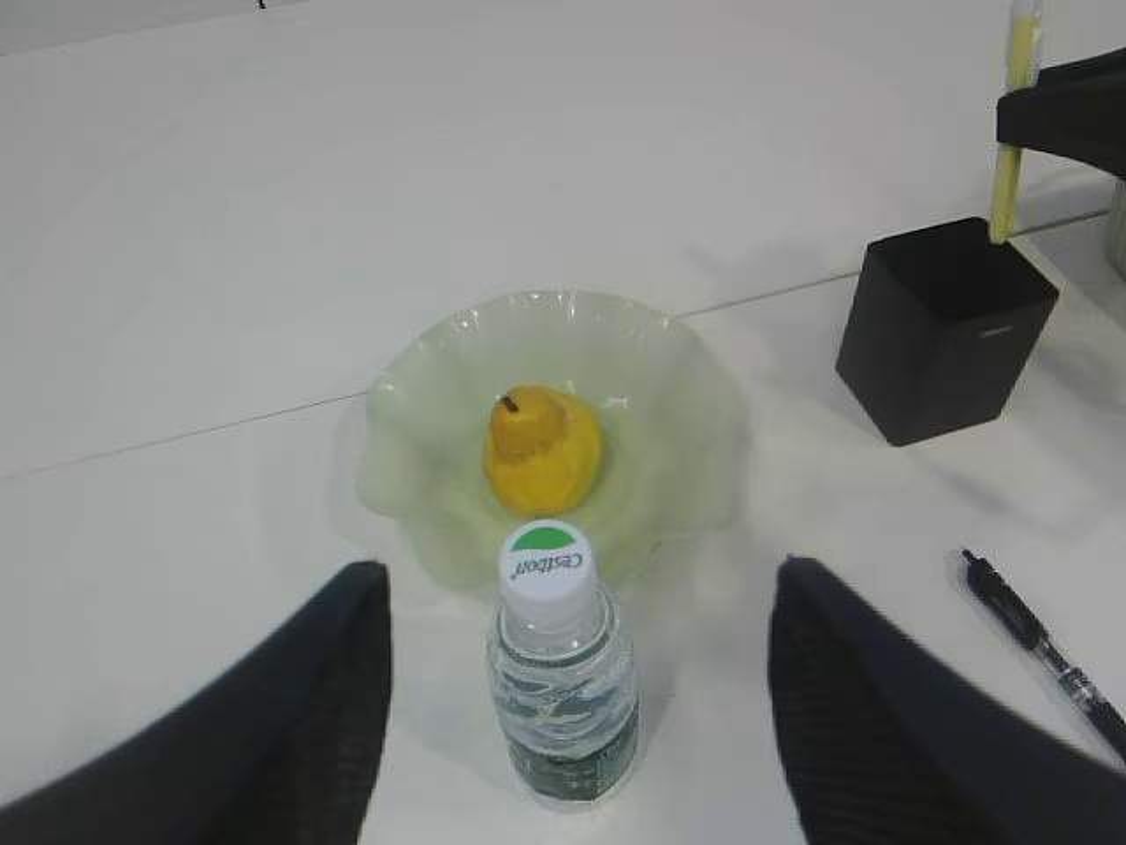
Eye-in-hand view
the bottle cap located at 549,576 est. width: 31 mm
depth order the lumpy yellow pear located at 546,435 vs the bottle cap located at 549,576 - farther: the lumpy yellow pear
